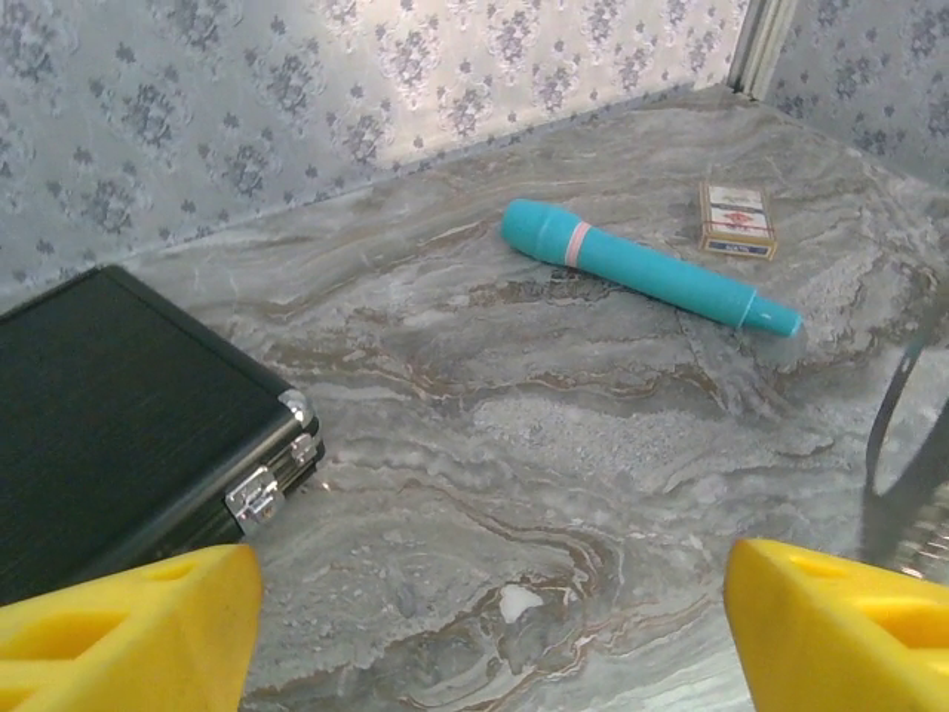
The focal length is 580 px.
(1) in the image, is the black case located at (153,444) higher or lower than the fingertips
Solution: In the image, the black case located at (153,444) appears higher than the fingertips.
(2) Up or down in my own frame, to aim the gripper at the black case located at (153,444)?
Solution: Go down.
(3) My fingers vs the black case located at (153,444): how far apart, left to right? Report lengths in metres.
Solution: Around 0.166 m to the left.
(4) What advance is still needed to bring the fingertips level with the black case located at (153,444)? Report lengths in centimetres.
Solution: Something like 16.8 cm.
